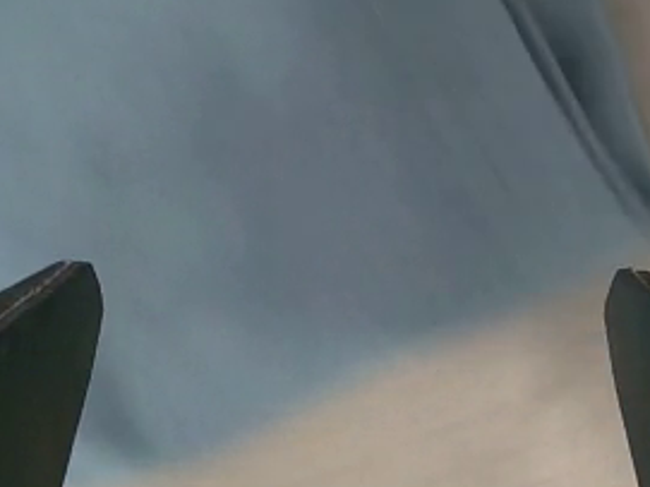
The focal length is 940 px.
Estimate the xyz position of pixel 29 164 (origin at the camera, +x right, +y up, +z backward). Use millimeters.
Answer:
(-73, 20, -237)

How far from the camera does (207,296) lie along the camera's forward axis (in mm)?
232

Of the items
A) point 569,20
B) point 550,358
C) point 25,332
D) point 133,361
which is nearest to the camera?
point 25,332

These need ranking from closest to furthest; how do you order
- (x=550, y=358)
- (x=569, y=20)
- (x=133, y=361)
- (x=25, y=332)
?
(x=25, y=332) → (x=569, y=20) → (x=550, y=358) → (x=133, y=361)

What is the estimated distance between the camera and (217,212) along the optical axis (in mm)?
223

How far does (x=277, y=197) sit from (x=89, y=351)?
0.075 meters

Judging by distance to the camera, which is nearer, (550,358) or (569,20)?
(569,20)

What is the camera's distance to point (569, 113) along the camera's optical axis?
188 mm

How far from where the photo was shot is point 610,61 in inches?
7.20

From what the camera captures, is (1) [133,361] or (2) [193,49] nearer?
(2) [193,49]

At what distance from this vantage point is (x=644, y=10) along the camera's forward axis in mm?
178

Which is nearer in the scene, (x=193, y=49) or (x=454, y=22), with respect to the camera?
(x=454, y=22)

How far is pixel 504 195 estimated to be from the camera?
0.652 feet

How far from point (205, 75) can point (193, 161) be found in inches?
0.83

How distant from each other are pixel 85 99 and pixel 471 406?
11.6cm

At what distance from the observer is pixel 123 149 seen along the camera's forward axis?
8.91 inches

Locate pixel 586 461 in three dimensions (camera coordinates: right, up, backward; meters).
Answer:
(0.059, -0.049, -0.214)

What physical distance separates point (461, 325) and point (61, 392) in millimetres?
102

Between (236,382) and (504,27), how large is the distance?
4.32 inches

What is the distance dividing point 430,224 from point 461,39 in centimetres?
4.1

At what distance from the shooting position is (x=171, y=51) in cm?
21.3

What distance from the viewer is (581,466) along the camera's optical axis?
0.704 ft

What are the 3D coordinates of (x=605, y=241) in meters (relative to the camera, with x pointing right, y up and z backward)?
(0.059, 0.001, -0.195)
